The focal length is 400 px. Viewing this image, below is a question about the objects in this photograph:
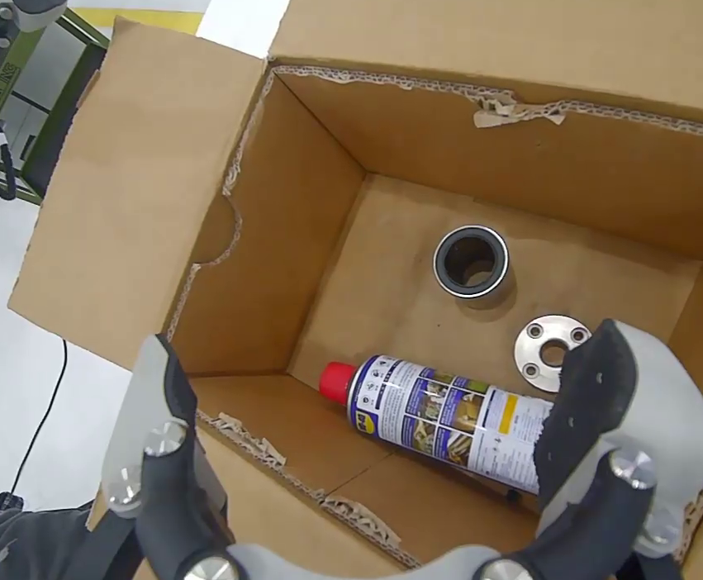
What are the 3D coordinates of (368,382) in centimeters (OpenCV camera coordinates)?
(1.2, 7.1, 29.5)

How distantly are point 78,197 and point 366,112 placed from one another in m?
0.21

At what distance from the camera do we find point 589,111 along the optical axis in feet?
0.57

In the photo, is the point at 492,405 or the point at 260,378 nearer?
the point at 492,405

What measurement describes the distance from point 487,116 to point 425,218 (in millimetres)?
163

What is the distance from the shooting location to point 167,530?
6.5cm

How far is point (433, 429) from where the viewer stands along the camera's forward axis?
0.26 metres

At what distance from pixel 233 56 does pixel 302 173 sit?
0.09m

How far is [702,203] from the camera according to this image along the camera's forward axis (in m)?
0.19

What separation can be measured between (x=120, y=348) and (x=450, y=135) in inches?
10.34

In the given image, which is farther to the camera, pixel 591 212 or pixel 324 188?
pixel 324 188

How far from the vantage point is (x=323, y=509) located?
0.652 ft

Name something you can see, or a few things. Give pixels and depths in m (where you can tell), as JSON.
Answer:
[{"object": "flat metal flange", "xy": [545, 356], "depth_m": 0.281}, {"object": "spray can", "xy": [440, 412], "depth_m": 0.264}, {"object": "black ring", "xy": [471, 259]}, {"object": "box", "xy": [524, 168], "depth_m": 0.251}]

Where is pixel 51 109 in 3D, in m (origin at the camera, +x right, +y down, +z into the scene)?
(-1.105, -0.664, 1.503)

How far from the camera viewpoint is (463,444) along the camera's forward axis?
0.25m

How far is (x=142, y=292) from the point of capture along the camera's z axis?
275mm

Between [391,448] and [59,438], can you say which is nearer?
[391,448]

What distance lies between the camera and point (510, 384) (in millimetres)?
304
